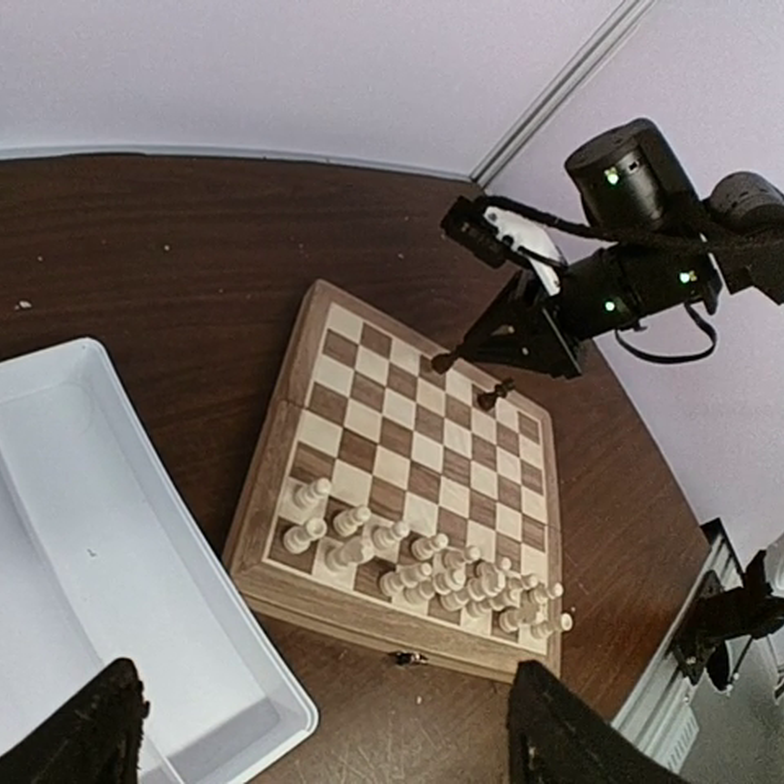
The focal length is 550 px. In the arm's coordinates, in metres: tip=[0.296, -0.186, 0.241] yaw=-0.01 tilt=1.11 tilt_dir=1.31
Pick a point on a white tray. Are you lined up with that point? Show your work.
White tray: at (48, 551)
Spot straight below the gripper: (138, 718)
Gap right in the image ≈ -0.065 m
Gap up in the image ≈ 0.084 m
Image right, in the arm's axes = (cos(yaw), sin(yaw)) = (cos(-0.01), sin(-0.01)) = (1.000, -0.010)
Image up, in the arm's axes = (-sin(yaw), cos(yaw)) = (0.010, 1.000)
Move = gap right × image right + gap up × image up = -0.065 × (1.000, -0.010) + 0.084 × (0.010, 1.000) = (-0.064, 0.085) m
Target = tip + move = (0.296, -0.186) + (-0.064, 0.085) = (0.232, -0.101) m
Length of the move = √((-0.064)² + 0.085²) = 0.106 m
Lined up (within 0.02 m)? 0.106 ≥ 0.02, so no
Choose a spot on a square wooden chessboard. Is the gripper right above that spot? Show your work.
Square wooden chessboard: at (363, 417)
Spot straight below the gripper: (138, 718)
Gap right in the image ≈ 0.133 m
Gap up in the image ≈ 0.228 m
Image right, in the arm's axes = (cos(yaw), sin(yaw)) = (cos(-0.01), sin(-0.01)) = (1.000, -0.010)
Image up, in the arm's axes = (-sin(yaw), cos(yaw)) = (0.010, 1.000)
Move = gap right × image right + gap up × image up = 0.133 × (1.000, -0.010) + 0.228 × (0.010, 1.000) = (0.135, 0.227) m
Target = tip + move = (0.296, -0.186) + (0.135, 0.227) = (0.431, 0.041) m
Length of the move = √(0.135² + 0.227²) = 0.264 m
Lined up (within 0.02 m)? 0.264 ≥ 0.02, so no
